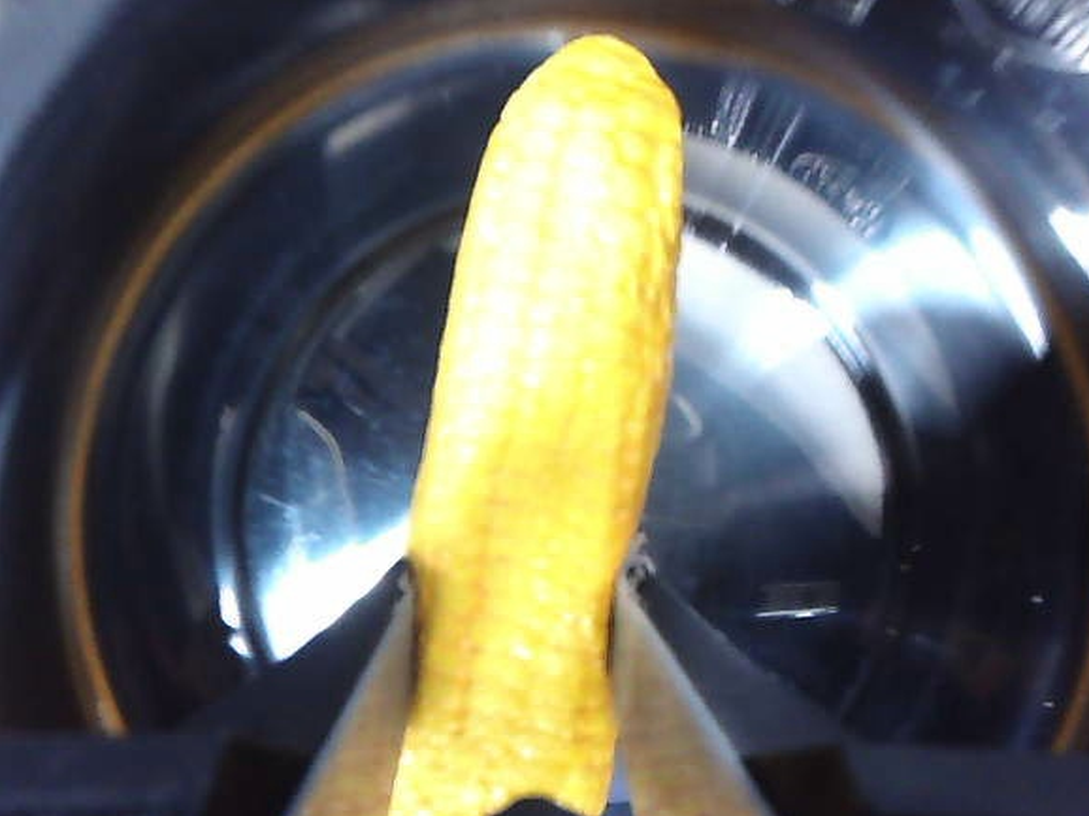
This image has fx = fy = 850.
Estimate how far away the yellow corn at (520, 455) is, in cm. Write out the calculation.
Real span ≈ 3.3 cm
Opposite edges: (427, 442), (649, 475)
Span in the image = √((649 − 427)² + (475 − 442)²) = 224 px
Depth = focal length × real span / span in the image = 850 × 3.3 / 224 = 12.5 cm
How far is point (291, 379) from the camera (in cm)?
18.1
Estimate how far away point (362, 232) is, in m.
0.172
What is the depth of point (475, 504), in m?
0.119
